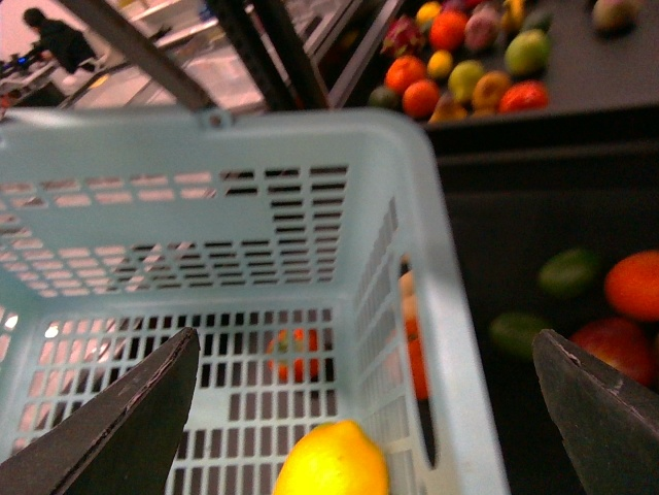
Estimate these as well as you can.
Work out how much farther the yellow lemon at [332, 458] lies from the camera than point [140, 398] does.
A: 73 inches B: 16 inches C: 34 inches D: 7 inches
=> D
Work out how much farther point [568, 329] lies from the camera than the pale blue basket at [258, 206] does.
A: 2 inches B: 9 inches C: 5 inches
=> B
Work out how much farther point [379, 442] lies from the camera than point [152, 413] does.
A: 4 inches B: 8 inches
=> B
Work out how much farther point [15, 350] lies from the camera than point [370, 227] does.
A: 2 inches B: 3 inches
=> A
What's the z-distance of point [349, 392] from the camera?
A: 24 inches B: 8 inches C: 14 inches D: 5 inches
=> C
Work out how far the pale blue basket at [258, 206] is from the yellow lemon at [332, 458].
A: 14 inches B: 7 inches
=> B
